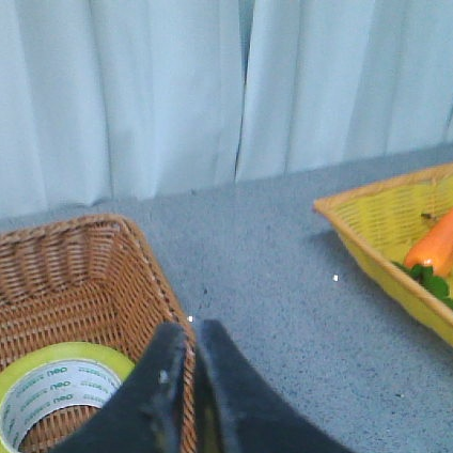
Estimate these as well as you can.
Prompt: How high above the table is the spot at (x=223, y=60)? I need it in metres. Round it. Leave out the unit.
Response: 0.17

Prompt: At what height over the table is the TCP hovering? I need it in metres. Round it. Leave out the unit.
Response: 0.26

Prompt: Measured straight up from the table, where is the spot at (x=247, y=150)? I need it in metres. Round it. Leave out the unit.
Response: 0.05

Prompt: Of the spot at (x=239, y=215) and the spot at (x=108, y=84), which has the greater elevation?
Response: spot at (x=108, y=84)

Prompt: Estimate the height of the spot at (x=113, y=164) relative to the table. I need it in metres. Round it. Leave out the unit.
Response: 0.05

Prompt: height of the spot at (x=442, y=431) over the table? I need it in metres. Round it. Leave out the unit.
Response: 0.00

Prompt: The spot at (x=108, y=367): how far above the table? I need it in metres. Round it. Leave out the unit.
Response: 0.06

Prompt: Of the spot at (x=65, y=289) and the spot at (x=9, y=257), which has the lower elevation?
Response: spot at (x=65, y=289)

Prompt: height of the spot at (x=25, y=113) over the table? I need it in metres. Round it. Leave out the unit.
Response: 0.13

